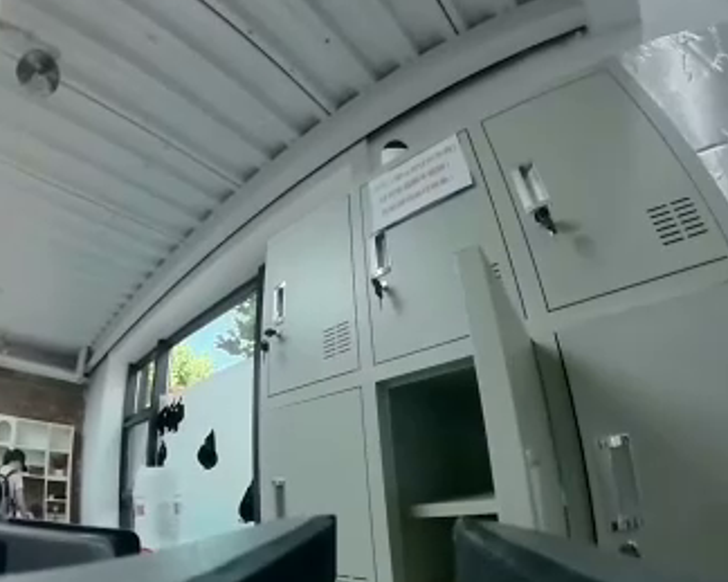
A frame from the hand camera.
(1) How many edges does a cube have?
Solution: 12 edges
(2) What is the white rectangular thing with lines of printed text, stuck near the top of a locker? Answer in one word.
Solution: Sign
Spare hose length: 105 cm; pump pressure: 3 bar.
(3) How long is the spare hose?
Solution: 105 cm
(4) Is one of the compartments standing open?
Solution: Yes, one of the lower compartments is open.
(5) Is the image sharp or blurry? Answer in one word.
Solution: Blurry
(6) In this picture, how far from the camera is the door located at 513,389, in m? Return JSON.
Solution: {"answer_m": 0.193}
